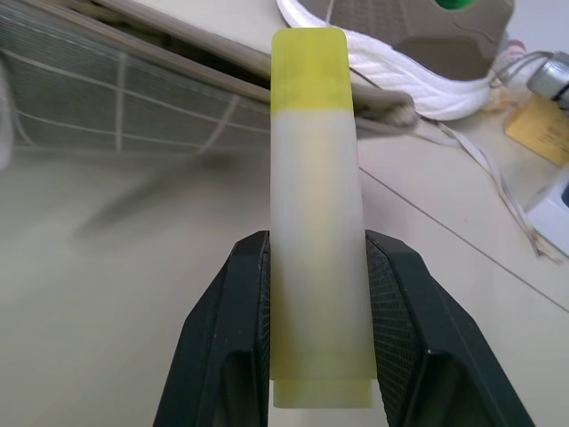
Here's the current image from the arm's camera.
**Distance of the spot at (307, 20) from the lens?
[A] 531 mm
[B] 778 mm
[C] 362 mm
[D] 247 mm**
[C]

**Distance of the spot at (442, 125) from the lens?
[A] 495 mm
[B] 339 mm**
[B]

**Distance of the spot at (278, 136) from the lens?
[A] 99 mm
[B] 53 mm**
[A]

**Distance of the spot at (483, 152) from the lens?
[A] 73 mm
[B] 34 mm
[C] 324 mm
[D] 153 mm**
[C]

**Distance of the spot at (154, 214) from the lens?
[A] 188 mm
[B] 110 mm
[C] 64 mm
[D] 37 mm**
[A]

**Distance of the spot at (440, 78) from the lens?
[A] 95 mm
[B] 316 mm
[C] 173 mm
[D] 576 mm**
[B]

